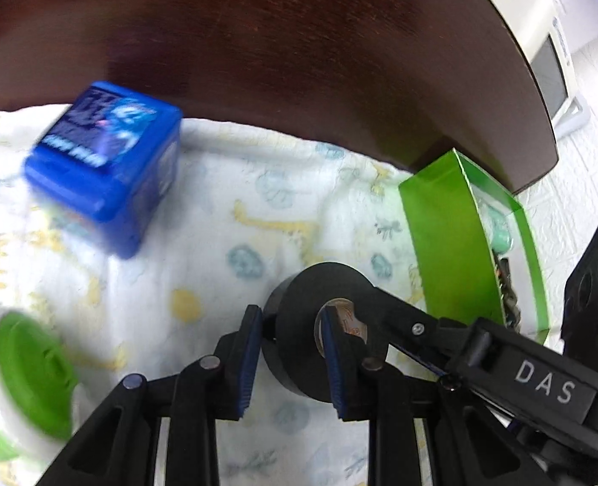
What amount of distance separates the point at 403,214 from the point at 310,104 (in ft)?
0.444

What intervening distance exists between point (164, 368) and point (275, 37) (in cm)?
15.6

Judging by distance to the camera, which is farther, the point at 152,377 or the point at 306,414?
the point at 306,414

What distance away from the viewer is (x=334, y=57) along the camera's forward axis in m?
0.103

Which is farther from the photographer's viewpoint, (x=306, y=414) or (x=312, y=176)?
(x=312, y=176)

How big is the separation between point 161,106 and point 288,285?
10.0 cm

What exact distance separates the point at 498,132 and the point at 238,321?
0.249 metres

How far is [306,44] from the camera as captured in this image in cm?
9.5

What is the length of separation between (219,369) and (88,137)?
0.094 metres

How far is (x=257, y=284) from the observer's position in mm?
134

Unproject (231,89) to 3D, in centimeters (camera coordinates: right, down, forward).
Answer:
(-3.4, -7.7, 11.1)

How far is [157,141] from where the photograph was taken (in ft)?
0.262

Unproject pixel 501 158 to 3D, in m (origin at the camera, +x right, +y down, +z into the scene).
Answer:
(0.214, -0.091, 0.203)

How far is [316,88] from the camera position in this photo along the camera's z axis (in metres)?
0.121

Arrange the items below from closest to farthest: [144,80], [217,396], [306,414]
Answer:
[217,396], [144,80], [306,414]

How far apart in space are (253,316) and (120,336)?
0.064 metres

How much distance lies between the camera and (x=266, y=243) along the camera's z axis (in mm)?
145

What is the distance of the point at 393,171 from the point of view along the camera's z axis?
0.658 ft

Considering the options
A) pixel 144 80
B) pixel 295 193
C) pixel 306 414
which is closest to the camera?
pixel 144 80

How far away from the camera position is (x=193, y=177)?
13.6 centimetres

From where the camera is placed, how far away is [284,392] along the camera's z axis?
119 mm

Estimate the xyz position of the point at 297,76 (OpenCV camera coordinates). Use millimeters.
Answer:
(0, -84, 112)

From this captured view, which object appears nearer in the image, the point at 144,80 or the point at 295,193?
the point at 144,80
